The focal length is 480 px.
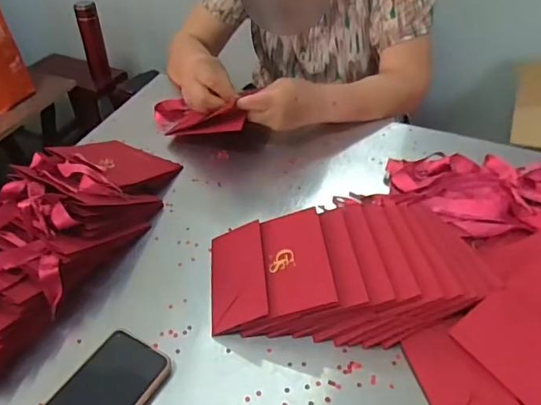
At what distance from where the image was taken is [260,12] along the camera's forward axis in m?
0.977

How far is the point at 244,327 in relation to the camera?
0.506 m

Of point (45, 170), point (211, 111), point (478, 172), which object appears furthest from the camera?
point (211, 111)

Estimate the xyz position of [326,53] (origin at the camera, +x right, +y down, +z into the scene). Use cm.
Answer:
(11.1, -30.2, 98.3)

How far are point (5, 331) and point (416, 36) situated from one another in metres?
0.774

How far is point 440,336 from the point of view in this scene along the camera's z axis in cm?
49.4

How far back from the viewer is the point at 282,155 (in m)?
0.745

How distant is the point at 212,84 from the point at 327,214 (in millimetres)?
278

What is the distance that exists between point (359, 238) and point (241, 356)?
184 millimetres

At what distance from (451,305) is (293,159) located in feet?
1.090

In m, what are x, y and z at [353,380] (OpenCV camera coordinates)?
(0.082, 0.177, 0.482)

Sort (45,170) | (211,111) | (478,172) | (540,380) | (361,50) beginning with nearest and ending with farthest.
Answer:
(540,380) → (45,170) → (478,172) → (211,111) → (361,50)

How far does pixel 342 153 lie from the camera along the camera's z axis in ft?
2.472

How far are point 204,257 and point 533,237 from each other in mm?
384

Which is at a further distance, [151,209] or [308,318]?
[151,209]

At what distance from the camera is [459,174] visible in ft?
2.147

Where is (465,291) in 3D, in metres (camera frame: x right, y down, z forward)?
(0.195, 0.090, 0.498)

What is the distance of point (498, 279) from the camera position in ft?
1.692

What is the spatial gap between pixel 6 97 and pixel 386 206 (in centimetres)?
118.9

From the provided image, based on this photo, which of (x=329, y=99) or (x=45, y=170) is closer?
(x=45, y=170)

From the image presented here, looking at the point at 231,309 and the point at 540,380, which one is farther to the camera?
the point at 231,309

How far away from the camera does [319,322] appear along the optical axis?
50.3cm

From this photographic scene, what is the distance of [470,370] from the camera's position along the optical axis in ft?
1.542
